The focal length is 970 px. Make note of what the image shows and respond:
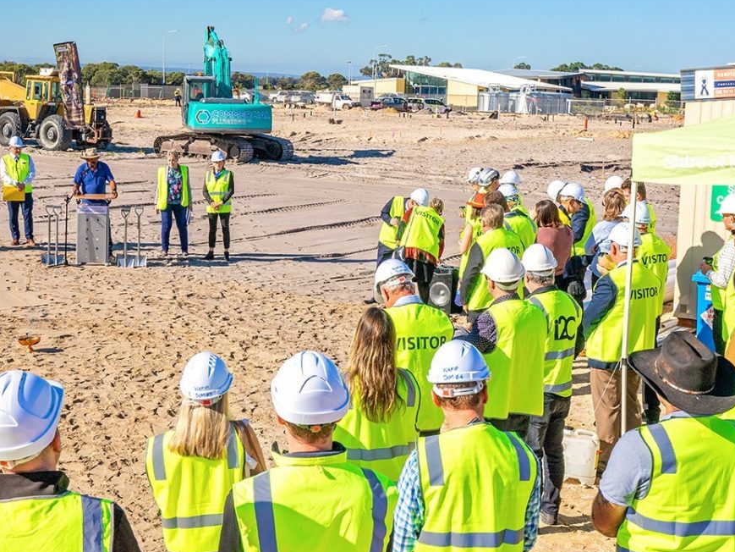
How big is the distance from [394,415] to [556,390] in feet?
7.20

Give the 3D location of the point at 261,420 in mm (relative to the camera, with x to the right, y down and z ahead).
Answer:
(-930, 1267, 8554)

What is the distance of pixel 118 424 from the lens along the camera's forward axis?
27.2 ft

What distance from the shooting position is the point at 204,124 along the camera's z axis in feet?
95.7

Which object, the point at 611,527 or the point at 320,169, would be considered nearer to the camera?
the point at 611,527

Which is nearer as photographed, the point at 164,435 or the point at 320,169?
the point at 164,435

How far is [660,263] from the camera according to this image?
26.7 ft

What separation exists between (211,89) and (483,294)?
22859 millimetres

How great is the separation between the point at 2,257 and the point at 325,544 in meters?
13.3

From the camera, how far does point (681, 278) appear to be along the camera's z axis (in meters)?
11.9

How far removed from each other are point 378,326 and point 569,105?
222 feet

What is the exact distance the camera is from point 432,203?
1171cm

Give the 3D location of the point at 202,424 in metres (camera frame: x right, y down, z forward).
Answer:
(-0.65, 0.58, 3.82)

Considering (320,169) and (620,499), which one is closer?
(620,499)

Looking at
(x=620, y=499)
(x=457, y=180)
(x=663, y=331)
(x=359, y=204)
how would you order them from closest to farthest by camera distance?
(x=620, y=499) < (x=663, y=331) < (x=359, y=204) < (x=457, y=180)

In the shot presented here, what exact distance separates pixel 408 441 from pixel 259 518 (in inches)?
71.0

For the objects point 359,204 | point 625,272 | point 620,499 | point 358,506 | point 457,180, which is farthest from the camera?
point 457,180

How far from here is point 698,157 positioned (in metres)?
6.57

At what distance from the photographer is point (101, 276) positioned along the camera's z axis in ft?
45.9

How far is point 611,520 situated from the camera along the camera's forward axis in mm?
3691

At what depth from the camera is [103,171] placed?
1442 cm

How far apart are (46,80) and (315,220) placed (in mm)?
15647

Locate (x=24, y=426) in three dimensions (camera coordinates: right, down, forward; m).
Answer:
(-0.98, 0.43, 2.75)
